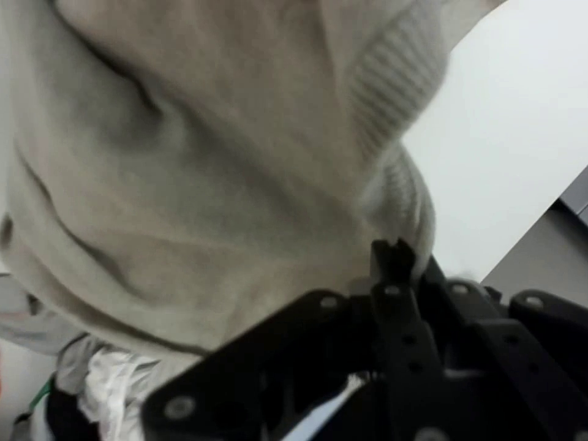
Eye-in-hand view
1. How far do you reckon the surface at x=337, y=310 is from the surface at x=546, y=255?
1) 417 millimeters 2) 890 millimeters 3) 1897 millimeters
3)
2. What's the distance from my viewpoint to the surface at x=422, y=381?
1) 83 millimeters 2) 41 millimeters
1)
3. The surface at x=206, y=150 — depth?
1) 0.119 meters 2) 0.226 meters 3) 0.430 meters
2)
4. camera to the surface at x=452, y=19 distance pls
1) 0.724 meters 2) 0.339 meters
2)
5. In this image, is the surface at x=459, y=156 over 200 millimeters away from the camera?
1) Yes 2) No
1)
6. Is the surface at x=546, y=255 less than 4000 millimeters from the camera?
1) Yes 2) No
1)
